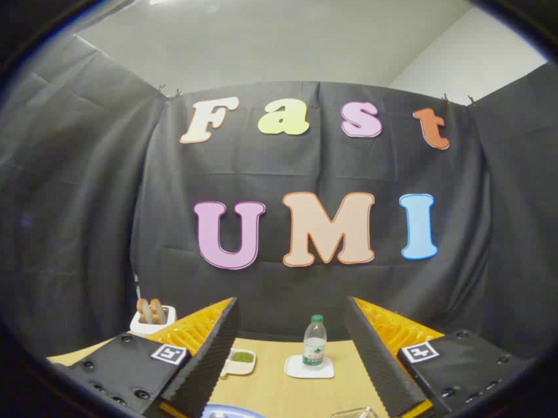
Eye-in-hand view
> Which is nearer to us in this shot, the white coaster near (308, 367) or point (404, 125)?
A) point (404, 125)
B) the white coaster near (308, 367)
B) the white coaster near (308, 367)
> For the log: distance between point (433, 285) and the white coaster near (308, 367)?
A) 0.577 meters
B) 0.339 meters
A) 0.577 meters
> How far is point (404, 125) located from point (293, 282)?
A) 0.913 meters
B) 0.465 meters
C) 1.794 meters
A) 0.913 meters
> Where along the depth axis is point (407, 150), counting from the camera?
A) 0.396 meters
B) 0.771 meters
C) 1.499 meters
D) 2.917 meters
B) 0.771 meters
